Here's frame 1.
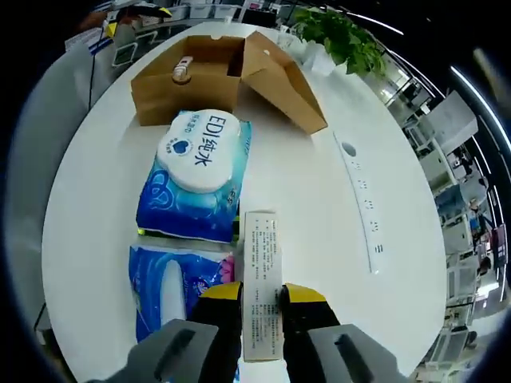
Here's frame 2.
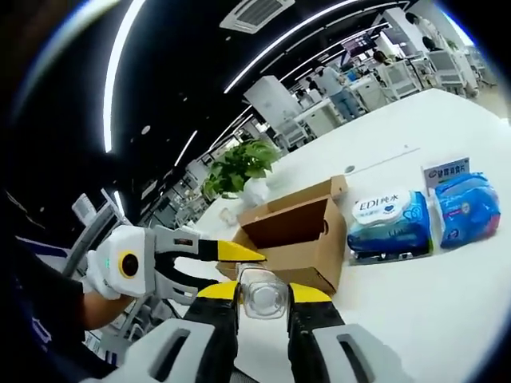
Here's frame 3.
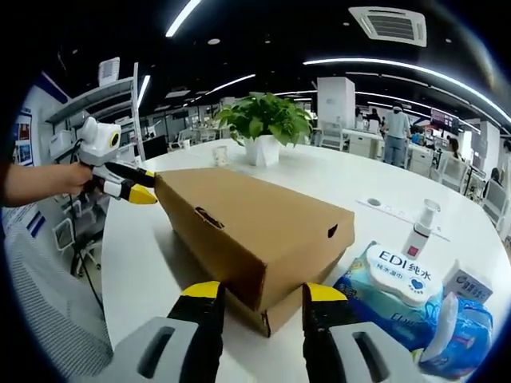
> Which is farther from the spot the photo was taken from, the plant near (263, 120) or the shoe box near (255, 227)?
plant
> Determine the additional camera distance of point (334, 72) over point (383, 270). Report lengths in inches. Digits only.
140.2
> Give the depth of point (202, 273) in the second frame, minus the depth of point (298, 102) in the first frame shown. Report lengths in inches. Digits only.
18.3
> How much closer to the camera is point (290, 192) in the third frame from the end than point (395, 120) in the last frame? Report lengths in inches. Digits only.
56.5
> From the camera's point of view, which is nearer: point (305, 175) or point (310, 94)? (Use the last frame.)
point (305, 175)
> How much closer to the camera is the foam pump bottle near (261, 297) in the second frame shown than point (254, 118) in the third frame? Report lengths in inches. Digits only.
17.3
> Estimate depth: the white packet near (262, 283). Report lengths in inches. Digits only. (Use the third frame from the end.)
4.2
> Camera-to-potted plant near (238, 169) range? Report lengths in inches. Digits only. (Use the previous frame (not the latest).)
28.2
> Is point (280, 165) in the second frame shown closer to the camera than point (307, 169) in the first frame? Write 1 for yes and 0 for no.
0
